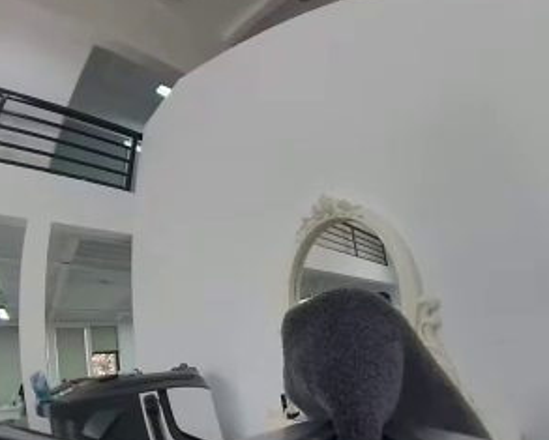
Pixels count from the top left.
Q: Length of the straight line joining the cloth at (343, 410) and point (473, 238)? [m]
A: 0.760 m
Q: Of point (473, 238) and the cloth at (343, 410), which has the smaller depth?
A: the cloth at (343, 410)
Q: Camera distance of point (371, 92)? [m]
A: 1.033 m
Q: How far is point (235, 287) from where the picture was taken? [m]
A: 1.358 m
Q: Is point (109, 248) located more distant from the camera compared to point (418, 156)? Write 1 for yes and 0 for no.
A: 1
